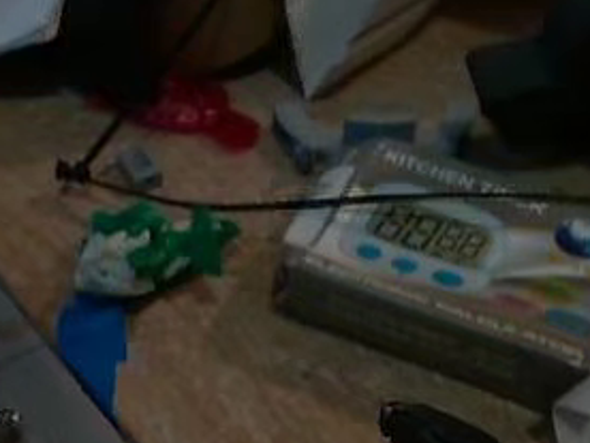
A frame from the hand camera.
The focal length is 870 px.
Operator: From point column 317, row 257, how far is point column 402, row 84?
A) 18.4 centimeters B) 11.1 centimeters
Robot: B) 11.1 centimeters
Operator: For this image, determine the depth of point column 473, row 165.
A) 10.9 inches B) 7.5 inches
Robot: A) 10.9 inches
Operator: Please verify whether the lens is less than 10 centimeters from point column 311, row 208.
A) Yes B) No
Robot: B) No
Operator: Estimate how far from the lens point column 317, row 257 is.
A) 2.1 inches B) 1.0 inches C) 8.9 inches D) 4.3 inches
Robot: C) 8.9 inches
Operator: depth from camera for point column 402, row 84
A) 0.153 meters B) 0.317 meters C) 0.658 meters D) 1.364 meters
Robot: B) 0.317 meters
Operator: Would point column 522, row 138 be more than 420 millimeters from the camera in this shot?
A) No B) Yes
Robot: A) No
